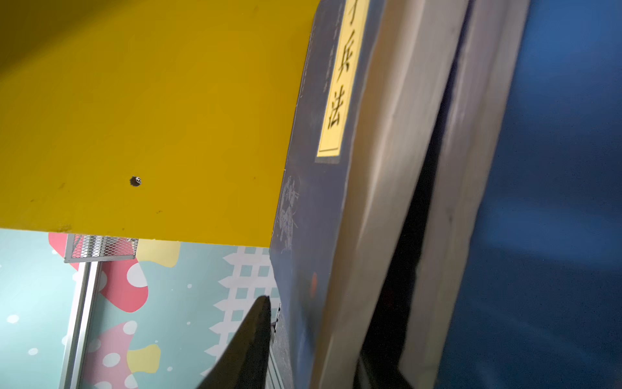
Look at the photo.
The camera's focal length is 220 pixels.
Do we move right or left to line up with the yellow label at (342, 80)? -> Right
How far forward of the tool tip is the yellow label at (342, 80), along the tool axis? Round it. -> 4 centimetres
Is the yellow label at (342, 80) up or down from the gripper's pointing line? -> Up
